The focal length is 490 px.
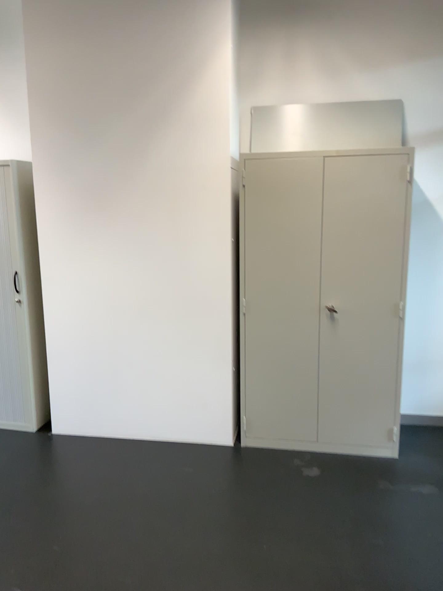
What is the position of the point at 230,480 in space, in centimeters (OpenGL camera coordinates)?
(6, -111, -286)

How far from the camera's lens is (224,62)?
2.91 meters

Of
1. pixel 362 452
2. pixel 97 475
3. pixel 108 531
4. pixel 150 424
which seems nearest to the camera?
pixel 108 531

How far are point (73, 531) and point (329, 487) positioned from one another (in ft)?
4.58

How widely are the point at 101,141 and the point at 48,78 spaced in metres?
0.51

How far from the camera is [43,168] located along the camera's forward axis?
10.5 feet

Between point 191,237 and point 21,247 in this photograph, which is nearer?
point 191,237

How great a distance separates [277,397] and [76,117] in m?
2.19

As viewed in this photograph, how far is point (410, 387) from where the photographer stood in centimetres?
353

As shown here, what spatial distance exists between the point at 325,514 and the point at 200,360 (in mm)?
1201

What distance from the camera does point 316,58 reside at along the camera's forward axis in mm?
3277

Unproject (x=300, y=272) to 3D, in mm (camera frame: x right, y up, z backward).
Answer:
(486, 102, -3010)

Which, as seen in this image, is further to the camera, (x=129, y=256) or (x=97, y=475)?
(x=129, y=256)

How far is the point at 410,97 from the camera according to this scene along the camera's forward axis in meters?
3.21

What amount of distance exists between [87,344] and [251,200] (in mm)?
1474

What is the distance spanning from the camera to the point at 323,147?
3.25 metres

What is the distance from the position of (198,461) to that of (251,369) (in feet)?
2.18

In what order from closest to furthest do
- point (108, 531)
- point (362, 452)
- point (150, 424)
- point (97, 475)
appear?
point (108, 531) < point (97, 475) < point (362, 452) < point (150, 424)

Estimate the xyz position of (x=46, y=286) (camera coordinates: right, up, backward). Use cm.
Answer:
(-118, 2, -334)

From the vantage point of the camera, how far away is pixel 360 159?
2.84 meters

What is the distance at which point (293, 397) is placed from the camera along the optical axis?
3162mm

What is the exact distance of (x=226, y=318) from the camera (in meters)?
3.18

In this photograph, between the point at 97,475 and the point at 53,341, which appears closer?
the point at 97,475
